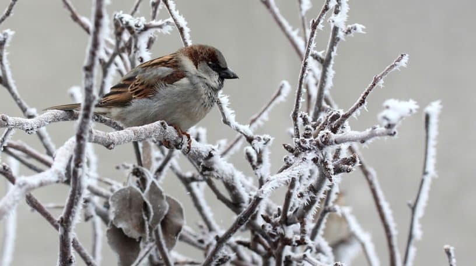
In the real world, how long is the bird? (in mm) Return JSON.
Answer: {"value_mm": 161}
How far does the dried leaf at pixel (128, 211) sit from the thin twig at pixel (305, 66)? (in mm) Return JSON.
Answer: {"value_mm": 152}
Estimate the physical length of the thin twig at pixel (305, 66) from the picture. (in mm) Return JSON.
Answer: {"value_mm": 88}
